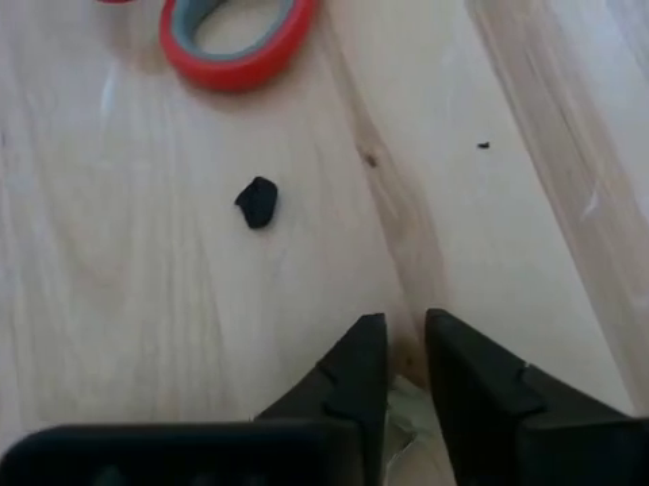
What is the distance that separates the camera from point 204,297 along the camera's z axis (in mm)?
102

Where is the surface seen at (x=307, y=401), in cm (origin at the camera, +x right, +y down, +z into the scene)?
(-0.2, 2.3, 6.4)

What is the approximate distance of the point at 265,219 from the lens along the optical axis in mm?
105

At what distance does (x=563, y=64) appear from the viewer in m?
0.115

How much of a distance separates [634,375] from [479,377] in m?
0.061

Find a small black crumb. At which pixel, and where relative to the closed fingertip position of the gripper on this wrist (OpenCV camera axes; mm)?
(257, 203), offset (-35, -30, -2)

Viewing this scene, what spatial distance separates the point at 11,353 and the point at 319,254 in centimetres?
7.1

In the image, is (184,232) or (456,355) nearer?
(456,355)

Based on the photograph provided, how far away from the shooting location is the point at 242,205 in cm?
10.6

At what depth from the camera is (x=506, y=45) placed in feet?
0.381

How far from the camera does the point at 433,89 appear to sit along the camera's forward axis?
11.4 centimetres

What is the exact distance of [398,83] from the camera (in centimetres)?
11.5

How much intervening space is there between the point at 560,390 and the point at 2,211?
12.4 centimetres

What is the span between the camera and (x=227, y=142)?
0.365ft

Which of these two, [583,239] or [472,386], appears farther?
[583,239]

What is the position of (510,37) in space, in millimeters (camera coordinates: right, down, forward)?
(51, -57, 116)

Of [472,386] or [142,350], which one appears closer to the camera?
[472,386]

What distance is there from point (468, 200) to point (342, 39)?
0.054m
